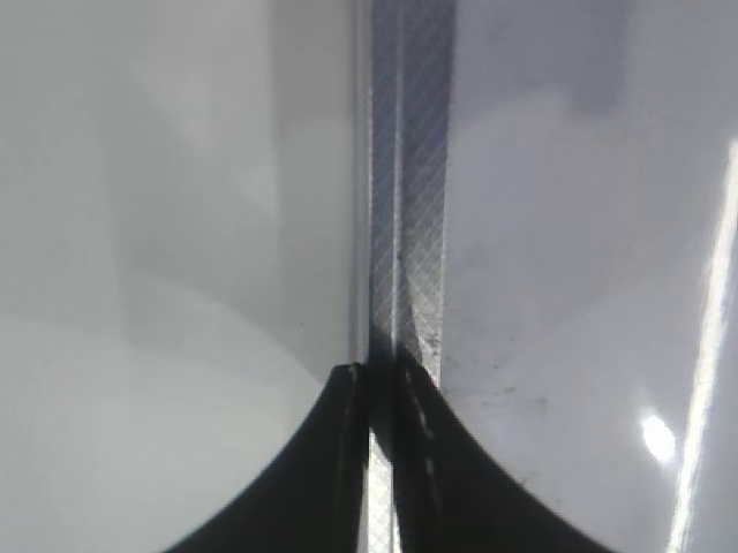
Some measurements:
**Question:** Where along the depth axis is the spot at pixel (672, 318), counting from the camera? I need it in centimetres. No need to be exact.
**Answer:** 15 centimetres

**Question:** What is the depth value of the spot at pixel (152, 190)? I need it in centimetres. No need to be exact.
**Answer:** 13 centimetres

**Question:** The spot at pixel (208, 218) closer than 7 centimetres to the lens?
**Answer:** no

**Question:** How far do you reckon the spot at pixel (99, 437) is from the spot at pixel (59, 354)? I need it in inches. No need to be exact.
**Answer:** 1 inch

